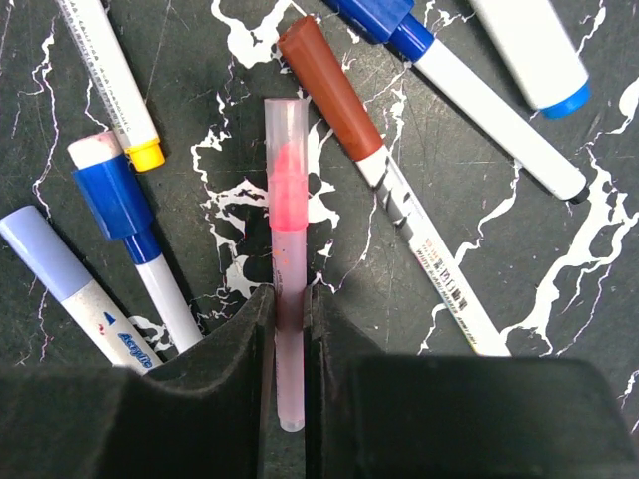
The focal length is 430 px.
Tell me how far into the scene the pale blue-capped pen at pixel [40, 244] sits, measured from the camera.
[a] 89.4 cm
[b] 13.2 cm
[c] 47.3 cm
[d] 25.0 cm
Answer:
b
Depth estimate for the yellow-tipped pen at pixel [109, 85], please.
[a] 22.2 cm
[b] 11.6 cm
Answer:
b
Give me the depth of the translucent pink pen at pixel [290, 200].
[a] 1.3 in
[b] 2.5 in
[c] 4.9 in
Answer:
c
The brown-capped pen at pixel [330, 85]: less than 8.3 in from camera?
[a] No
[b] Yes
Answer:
b
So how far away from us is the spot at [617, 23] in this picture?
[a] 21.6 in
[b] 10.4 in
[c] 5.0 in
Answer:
c
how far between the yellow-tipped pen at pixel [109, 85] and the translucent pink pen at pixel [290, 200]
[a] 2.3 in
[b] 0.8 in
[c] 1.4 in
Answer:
a
